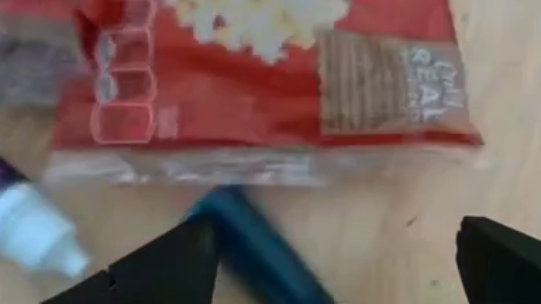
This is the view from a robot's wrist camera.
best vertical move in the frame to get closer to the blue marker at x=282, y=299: down
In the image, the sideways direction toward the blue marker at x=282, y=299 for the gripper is left.
